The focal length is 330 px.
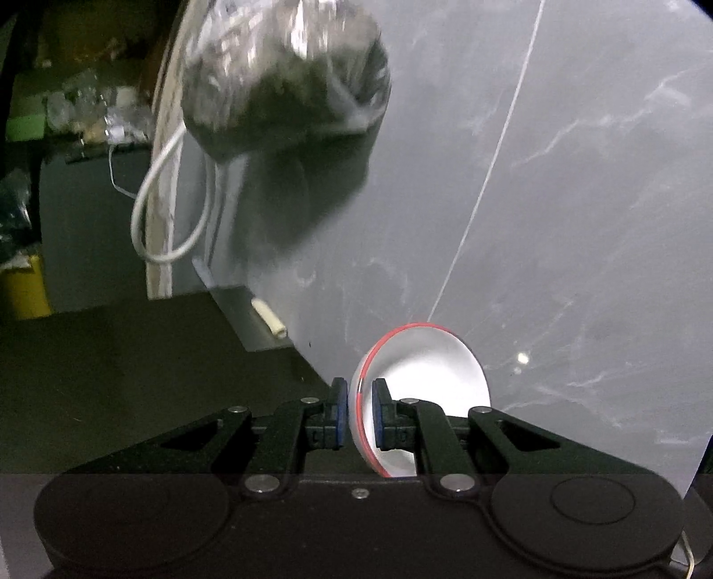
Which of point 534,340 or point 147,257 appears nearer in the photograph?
point 534,340

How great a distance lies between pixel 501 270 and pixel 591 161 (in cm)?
12.0

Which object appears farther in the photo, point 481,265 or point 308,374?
point 308,374

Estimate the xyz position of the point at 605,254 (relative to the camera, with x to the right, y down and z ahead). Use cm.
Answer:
(18.0, -3.9, 19.6)

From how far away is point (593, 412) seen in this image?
0.700 feet

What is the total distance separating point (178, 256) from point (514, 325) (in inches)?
25.52

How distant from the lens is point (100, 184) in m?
0.74

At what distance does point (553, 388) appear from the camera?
24.0cm

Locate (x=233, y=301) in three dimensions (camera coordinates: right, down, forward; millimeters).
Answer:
(-219, -10, 544)

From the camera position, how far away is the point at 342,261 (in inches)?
15.85

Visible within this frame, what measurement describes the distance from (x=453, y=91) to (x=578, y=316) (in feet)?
0.75

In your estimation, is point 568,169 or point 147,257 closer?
point 568,169

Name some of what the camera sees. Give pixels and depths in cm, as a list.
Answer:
- small cream roll (268, 319): 51.6 cm
- dark countertop (134, 356): 37.1 cm

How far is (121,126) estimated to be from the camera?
820mm

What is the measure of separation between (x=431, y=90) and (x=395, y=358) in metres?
0.26

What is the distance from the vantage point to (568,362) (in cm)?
22.8

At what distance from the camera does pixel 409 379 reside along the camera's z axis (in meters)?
0.19

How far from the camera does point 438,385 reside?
0.19 m
